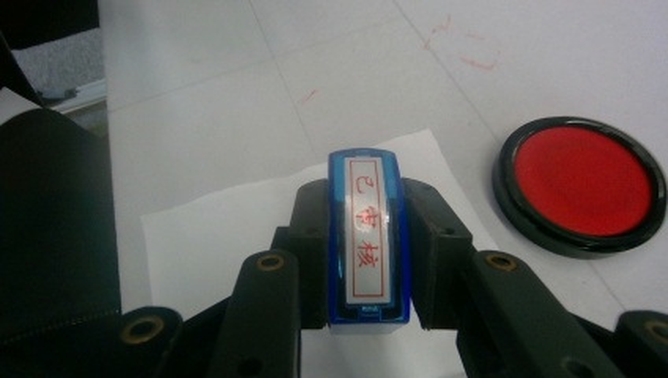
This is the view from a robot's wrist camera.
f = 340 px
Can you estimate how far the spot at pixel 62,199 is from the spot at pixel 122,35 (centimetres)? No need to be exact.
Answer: 12 cm
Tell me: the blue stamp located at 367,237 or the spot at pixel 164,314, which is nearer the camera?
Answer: The spot at pixel 164,314
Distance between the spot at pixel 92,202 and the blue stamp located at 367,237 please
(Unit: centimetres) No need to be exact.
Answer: 19 cm
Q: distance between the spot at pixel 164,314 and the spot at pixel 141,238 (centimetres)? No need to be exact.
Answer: 12 cm
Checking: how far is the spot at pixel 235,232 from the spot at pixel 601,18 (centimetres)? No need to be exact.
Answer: 25 cm
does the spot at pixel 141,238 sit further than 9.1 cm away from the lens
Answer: Yes
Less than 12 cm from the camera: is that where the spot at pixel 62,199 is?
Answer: No
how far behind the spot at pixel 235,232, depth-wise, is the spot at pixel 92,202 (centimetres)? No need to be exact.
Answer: 4 cm
